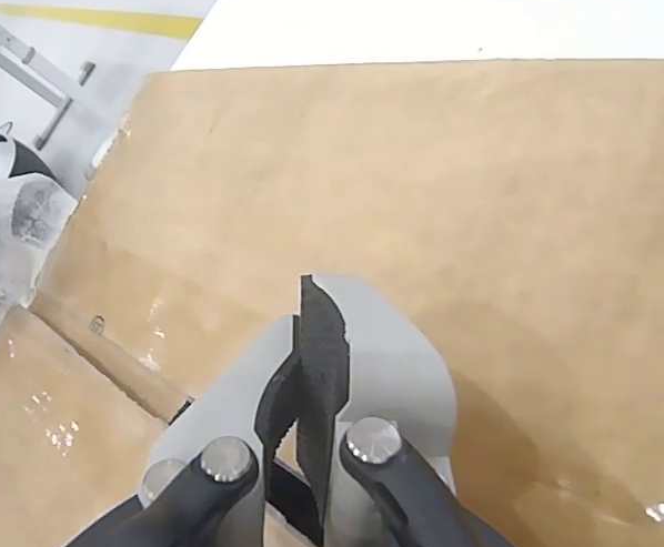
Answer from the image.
Q: How far is the spot at pixel (201, 348) from where the picture was taken (mm)? A rough figure will do.
A: approx. 162 millimetres
Q: Need depth of the spot at pixel (120, 50) from the camera. (in mm) A rough figure will do.
A: approx. 2418 millimetres
Q: At what distance from the camera does the spot at pixel (368, 184) appear (mm)? A rough figure will do.
A: approx. 150 millimetres
Q: What's the depth of the spot at pixel (298, 142) in this frame (mm)? A rough figure will do.
A: approx. 174 millimetres
Q: Seen from the camera, which is farther off, the spot at pixel (38, 89) or the spot at pixel (389, 215)?
A: the spot at pixel (38, 89)
